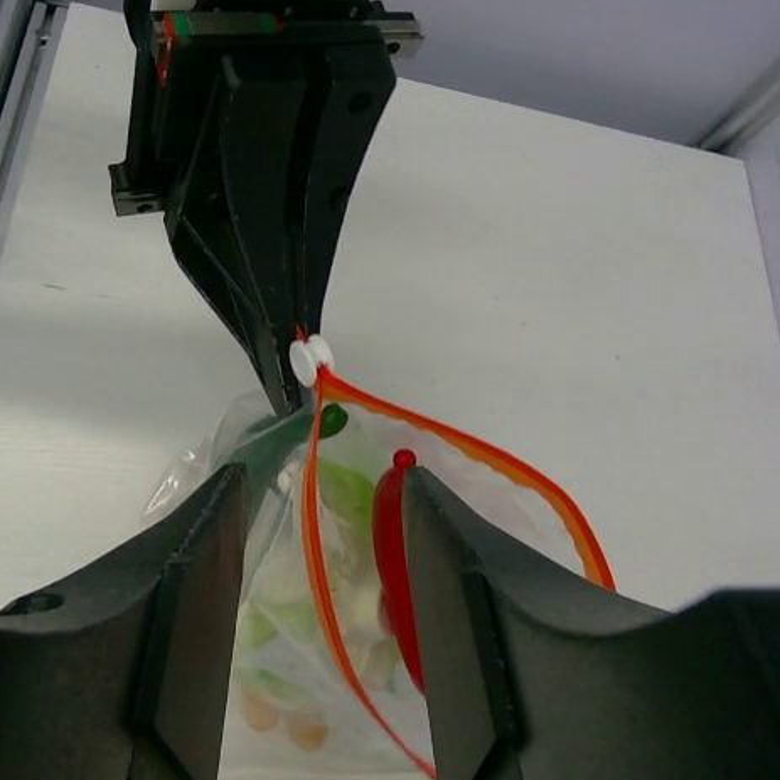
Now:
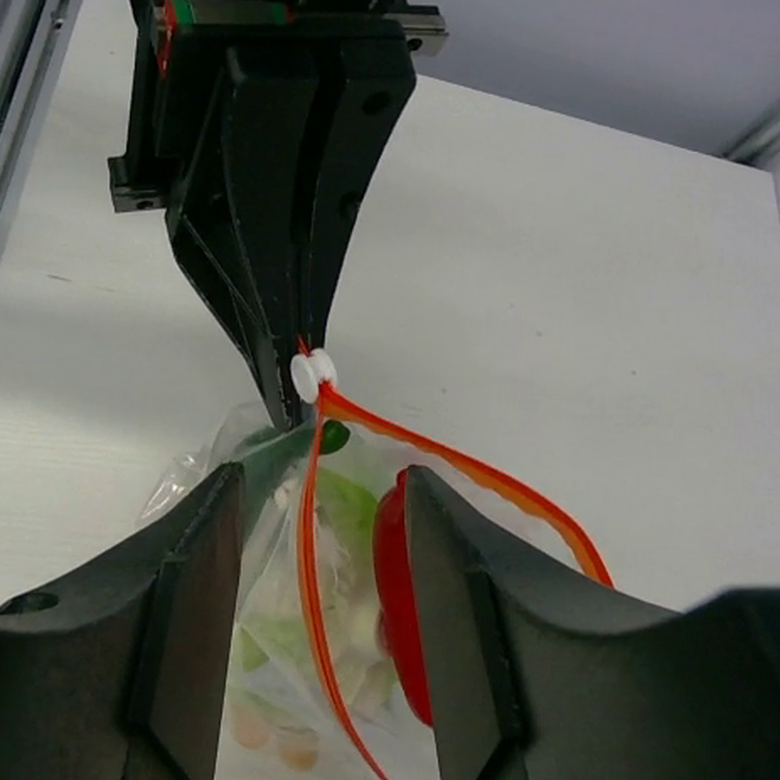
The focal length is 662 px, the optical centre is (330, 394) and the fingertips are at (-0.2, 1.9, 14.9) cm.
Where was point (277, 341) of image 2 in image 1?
[276, 329]
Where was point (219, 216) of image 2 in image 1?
[217, 215]
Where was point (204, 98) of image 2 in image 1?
[201, 104]
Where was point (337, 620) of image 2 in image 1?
[341, 601]
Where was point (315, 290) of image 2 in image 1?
[310, 280]
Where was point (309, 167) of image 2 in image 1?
[295, 161]
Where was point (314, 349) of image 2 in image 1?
[310, 335]
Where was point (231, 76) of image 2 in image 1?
[227, 82]
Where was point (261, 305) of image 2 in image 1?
[260, 296]
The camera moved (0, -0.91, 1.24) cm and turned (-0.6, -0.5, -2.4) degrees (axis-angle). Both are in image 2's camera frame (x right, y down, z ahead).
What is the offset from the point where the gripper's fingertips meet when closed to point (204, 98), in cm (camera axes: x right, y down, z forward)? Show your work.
In image 1: (201, 104)
Lens distortion: too large to triangulate
Depth by eye ≈ 16.8 cm
Right of the camera = (x - centre x) · depth / focal length = (204 - 330) · 16.8 / 662 = -3.2 cm
Down from the camera = (y - centre y) · depth / focal length = (98 - 394) · 16.8 / 662 = -7.5 cm
Offset = (right, down, depth) - fingertips = (-3.2, -7.5, 16.8) - (-0.2, 1.9, 14.9) = (-3.0, -9.4, 1.9) cm
Between the fingers? no
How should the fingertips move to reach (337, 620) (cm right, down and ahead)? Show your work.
In image 1: (341, 601)
Lens distortion: small
With the camera's turn undone = (341, 601) rotated by (0.6, 0.5, 2.4) degrees = (338, 594)
Disparity in y = 594 - 620 = -26 px
Pixels from centre = 594 - 394 = 200 px
Depth = (focal length · move down - pixels from centre · move ahead) / disparity = (662 · (-0.91) - 200 · 1.24) / (-26) = (-602.42 - 248) / (-26) = -850.42 / (-26) = 32.7 cm
Right of the camera = (x - centre x) · depth / focal length = (337 - 330) · 32.7 / 662 = 0.3 cm
Down from the camera = (y - centre y) · depth / focal length = (620 - 394) · 32.7 / 662 = 11.2 cm
Offset = (right, down, depth) - fingertips = (0.3, 11.2, 32.7) - (-0.2, 1.9, 14.9) = (0.5, 9.3, 17.8) cm
Between the fingers? no
